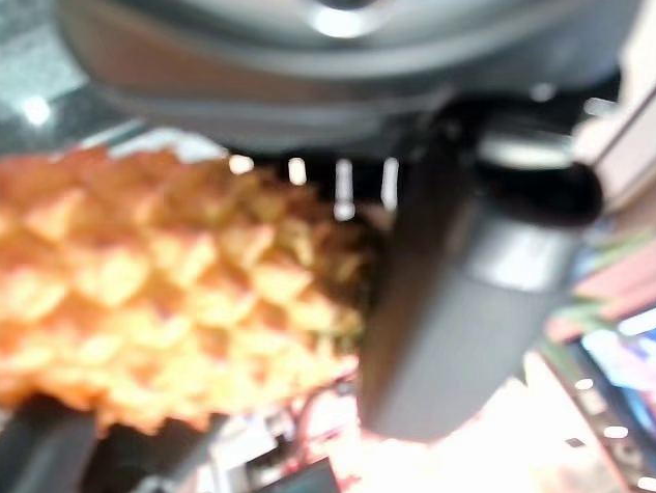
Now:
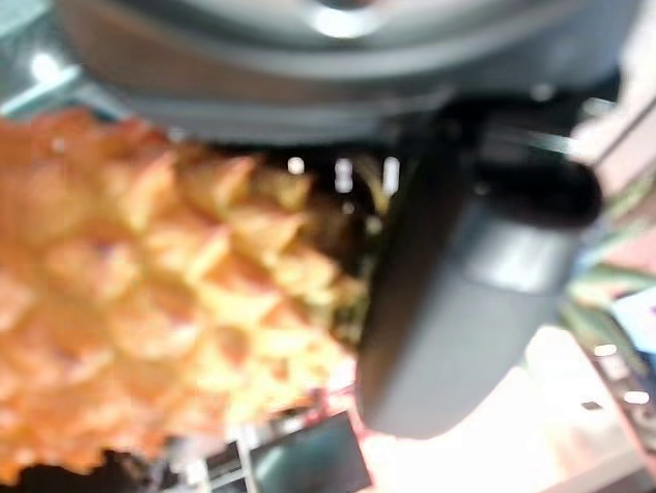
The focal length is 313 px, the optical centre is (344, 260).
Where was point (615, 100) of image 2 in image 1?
on the gripper
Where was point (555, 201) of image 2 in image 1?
on the gripper
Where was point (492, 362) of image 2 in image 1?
on the gripper
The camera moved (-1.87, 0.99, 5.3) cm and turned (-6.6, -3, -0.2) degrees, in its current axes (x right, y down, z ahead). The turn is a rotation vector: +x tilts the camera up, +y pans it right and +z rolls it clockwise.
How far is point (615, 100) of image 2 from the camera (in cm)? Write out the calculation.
Match in image 1: it moves with the camera, so can't triangulate
Estimated depth ≈ 5.0 cm
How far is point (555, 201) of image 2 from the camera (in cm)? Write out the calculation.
Match in image 1: it moves with the camera, so can't triangulate
Estimated depth ≈ 5.0 cm
